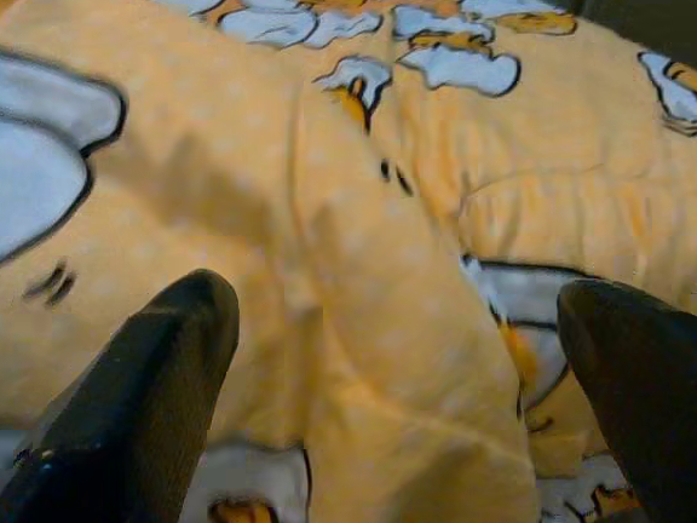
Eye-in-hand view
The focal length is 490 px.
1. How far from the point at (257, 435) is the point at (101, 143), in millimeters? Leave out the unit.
189
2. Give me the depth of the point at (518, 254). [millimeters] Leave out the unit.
318
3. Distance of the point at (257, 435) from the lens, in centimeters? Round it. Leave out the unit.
28
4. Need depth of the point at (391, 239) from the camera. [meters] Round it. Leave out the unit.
0.25
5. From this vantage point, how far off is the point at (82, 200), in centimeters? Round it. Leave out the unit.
28
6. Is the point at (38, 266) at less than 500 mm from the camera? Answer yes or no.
Yes.
